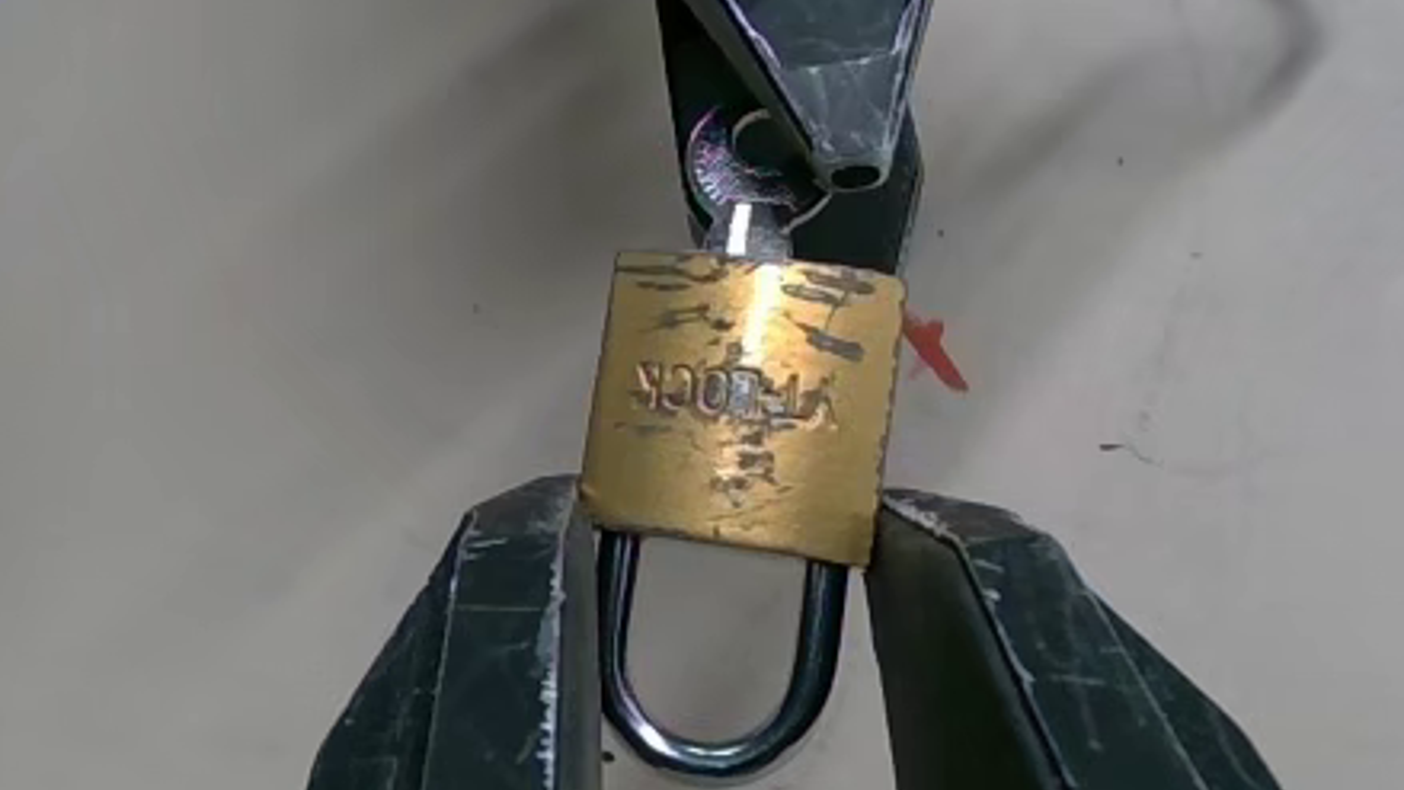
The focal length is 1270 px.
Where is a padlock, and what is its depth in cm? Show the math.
Location: (743, 404)
Edges: (596, 382), (888, 424)
Span in pixels = sqrt((888 - 596)^2 + (424 - 382)^2) = 295 px
Actual span: about 2.4 cm
Distance = focal length * actual span / span in pixels = 1270 * 2.4 / 295 = 10.3 cm
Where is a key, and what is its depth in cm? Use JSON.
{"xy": [749, 219], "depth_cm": 11.7}
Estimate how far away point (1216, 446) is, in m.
0.204
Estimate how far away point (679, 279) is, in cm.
10.6
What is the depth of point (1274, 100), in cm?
23.4
